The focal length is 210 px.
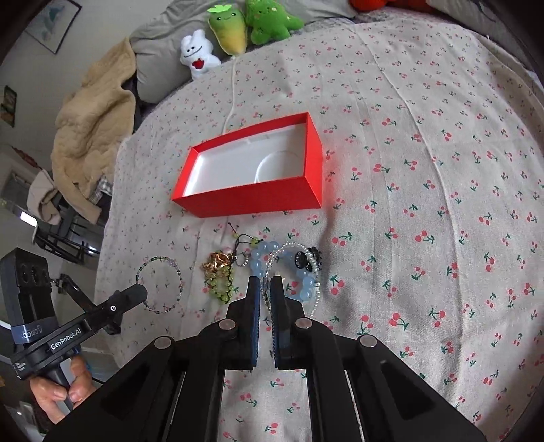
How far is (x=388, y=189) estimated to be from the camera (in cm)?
17.6

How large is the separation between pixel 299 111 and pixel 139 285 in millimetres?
298

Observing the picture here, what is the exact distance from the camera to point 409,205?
16.1 centimetres

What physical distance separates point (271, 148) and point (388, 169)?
0.133 metres

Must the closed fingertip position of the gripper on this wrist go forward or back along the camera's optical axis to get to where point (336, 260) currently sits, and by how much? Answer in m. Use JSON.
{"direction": "forward", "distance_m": 0.051}

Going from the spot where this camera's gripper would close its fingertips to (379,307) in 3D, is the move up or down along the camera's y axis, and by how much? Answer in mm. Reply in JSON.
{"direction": "down", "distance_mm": 26}

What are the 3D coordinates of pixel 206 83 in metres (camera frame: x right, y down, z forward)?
(-0.151, -0.367, 0.415)

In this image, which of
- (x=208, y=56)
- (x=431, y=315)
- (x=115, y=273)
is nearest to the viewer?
(x=431, y=315)

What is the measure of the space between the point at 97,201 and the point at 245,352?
1355 mm

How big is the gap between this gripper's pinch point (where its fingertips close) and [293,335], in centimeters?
5.9

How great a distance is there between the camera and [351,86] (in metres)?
0.252

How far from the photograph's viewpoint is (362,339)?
63mm

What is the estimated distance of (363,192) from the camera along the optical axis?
0.188 m

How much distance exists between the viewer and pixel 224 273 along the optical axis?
0.236 metres

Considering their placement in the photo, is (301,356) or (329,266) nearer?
(301,356)

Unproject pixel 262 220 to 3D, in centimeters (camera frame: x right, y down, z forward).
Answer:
(-0.4, -1.1, 23.9)

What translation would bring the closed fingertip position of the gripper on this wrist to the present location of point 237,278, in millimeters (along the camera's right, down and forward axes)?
(-34, 17, 98)

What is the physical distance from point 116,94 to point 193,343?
38.96 inches

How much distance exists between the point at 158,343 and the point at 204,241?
0.701ft

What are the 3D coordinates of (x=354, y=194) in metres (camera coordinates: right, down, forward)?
(0.087, -0.035, 0.192)

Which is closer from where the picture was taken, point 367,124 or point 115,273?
point 367,124

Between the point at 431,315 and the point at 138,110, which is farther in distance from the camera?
the point at 138,110

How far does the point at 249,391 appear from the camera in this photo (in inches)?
6.05

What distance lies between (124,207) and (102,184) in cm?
53.4

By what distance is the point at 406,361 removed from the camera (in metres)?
0.108

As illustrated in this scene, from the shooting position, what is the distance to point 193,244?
276 millimetres

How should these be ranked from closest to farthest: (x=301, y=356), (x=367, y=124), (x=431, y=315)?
(x=301, y=356) → (x=431, y=315) → (x=367, y=124)
